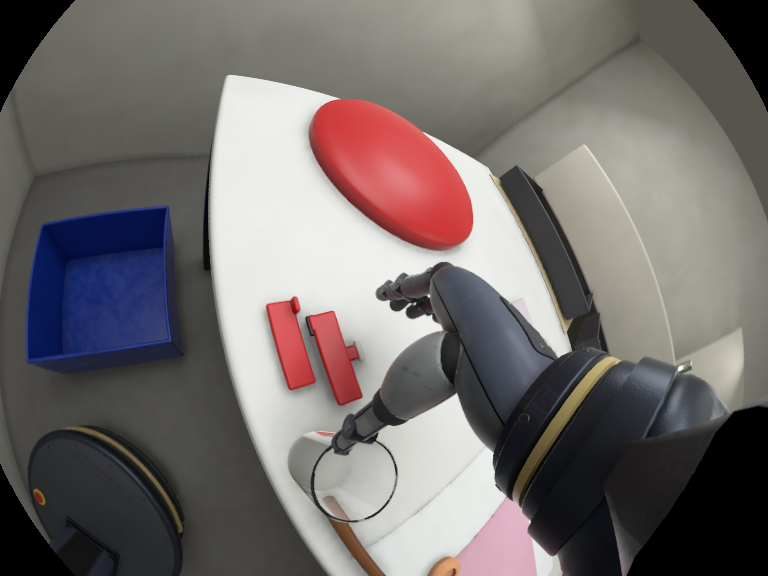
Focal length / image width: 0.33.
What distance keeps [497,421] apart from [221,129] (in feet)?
1.40

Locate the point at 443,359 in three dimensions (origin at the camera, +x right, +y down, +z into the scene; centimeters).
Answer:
(2.3, 2.8, 9.4)

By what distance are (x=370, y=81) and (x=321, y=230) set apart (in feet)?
3.75

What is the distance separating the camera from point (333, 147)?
336 mm

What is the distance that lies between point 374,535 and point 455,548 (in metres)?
0.15

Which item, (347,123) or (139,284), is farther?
(139,284)

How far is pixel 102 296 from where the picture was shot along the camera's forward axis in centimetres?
51.4

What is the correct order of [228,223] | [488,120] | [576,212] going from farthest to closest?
1. [488,120]
2. [576,212]
3. [228,223]

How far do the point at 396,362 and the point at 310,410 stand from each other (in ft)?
0.50

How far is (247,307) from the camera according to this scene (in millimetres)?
216

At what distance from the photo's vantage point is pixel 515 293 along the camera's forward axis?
589 mm

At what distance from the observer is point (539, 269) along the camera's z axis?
82.1cm

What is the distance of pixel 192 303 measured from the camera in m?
0.76

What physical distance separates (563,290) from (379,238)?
2.633 ft

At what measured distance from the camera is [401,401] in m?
0.10

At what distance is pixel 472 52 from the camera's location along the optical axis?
860 millimetres

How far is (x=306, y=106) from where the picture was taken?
1.295 feet

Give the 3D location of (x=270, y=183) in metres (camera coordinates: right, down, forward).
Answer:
(-0.145, -0.133, 0.284)

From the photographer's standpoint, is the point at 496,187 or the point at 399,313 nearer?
the point at 399,313

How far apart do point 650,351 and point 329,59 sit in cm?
207.1

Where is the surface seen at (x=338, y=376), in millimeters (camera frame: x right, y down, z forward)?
(-42, 82, 223)

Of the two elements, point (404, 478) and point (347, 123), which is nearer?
point (404, 478)

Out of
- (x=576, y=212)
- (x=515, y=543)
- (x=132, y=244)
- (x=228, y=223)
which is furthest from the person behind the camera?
(x=576, y=212)
